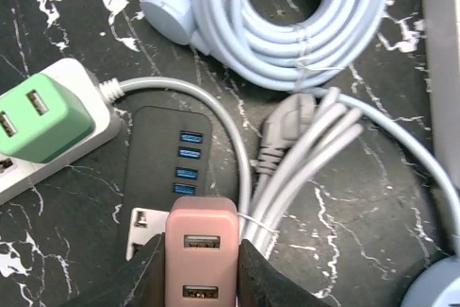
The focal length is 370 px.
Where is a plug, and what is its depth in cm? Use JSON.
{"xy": [38, 120], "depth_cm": 17.2}
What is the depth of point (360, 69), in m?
0.25
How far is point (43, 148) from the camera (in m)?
0.19
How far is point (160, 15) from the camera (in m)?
0.22
